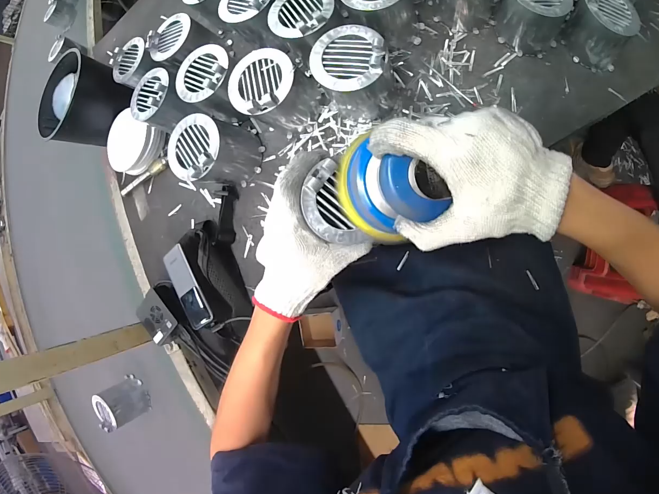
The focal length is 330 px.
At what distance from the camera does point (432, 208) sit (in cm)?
24.5

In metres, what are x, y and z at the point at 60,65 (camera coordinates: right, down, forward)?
(-0.541, -0.360, 0.425)

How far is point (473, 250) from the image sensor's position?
514 millimetres

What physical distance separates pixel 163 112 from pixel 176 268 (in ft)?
0.78

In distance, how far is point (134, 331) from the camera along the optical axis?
1.595ft

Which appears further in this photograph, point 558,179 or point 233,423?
point 233,423

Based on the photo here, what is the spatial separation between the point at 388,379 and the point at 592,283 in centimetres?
87.8

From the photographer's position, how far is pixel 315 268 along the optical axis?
1.141 ft

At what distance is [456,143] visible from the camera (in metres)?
0.21

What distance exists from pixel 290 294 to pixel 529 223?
0.25m

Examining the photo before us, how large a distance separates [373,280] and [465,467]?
15.12 inches

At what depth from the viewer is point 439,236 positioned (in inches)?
9.77

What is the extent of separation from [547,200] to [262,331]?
0.31 meters

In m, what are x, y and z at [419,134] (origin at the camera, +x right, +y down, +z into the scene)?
(0.063, -0.078, 0.215)

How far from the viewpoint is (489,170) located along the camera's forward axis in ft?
0.69

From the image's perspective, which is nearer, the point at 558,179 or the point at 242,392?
the point at 558,179

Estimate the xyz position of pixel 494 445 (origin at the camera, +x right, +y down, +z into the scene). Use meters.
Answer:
(0.155, 0.189, 0.244)

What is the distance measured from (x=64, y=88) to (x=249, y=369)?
670mm

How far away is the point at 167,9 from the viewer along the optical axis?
1.818 feet

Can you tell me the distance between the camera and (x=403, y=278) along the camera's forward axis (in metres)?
0.56
